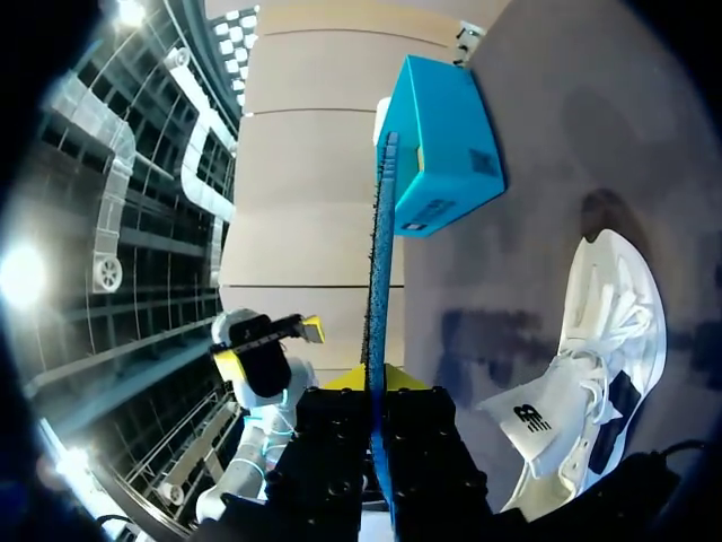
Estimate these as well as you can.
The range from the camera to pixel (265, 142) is 1.5m.
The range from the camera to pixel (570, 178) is 0.2m.
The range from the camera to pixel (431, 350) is 0.6m.
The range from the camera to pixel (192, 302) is 5.3m.
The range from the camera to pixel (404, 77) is 0.4m.
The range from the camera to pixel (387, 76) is 1.4m.
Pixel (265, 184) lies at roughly 1.6m from the camera.
